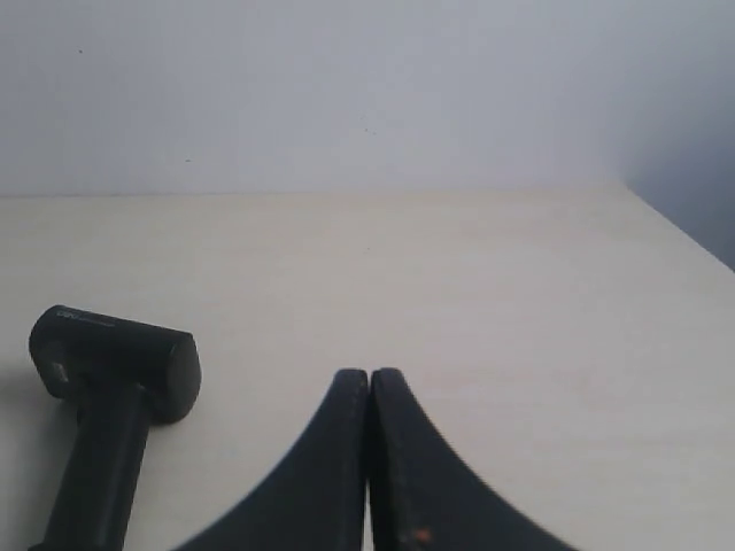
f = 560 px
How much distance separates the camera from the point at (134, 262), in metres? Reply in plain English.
The depth of the point at (134, 262) is 0.544 metres.
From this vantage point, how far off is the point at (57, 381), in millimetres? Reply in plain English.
The distance between the lens and the point at (57, 381) is 364 millimetres.
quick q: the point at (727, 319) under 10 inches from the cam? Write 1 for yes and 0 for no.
0
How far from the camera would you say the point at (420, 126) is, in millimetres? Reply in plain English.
Seen from the camera, the point at (420, 126) lies at a depth of 675 millimetres.
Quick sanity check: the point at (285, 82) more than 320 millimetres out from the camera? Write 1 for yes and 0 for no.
1
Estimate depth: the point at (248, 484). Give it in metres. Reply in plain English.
From the viewpoint of this photo, the point at (248, 484) is 0.335 metres away.
